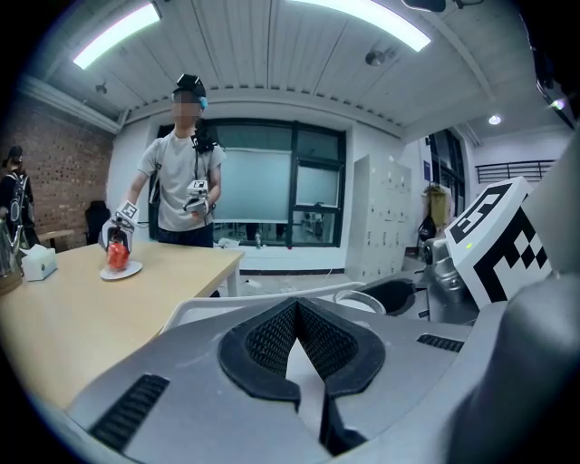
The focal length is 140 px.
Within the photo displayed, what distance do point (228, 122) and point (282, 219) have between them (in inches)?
77.72

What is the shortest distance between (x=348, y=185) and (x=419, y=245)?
1809 mm

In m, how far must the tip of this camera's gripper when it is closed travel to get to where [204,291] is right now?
0.328

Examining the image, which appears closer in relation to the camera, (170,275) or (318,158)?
(170,275)

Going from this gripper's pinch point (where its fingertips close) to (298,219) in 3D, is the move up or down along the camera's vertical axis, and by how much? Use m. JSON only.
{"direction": "up", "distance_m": 0.233}

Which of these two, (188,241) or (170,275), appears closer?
(170,275)

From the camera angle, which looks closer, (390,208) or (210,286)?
(210,286)

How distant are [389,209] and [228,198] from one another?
8.060 feet

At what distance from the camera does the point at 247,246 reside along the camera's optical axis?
6.847ft

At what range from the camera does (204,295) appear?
302 mm

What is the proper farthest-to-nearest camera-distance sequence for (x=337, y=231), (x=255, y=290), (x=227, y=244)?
(x=337, y=231), (x=227, y=244), (x=255, y=290)

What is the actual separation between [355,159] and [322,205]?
3.140ft

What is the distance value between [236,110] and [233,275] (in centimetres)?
246.5

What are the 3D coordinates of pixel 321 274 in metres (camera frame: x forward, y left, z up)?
(2.095, -0.425, -0.700)

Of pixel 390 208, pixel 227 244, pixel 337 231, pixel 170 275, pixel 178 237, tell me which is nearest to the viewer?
pixel 170 275

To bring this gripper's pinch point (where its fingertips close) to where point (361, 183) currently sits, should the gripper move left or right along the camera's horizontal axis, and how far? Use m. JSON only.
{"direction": "right", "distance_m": 0.957}

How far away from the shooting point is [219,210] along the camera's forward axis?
2072 millimetres

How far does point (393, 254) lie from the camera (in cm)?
183.4

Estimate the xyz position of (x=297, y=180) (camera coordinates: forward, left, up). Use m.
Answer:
(2.229, -0.054, 0.835)

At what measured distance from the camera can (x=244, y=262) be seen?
6.142ft

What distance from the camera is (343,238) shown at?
2287mm

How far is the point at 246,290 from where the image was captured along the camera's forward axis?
1495 mm

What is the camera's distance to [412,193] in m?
2.247

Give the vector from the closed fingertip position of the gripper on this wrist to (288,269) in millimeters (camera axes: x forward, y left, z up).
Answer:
(1896, 95, -540)

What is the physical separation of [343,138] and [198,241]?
9.054 ft

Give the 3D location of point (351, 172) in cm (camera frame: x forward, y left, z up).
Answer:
(207.9, -93.9, 95.7)

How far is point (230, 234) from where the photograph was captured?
2.163 meters
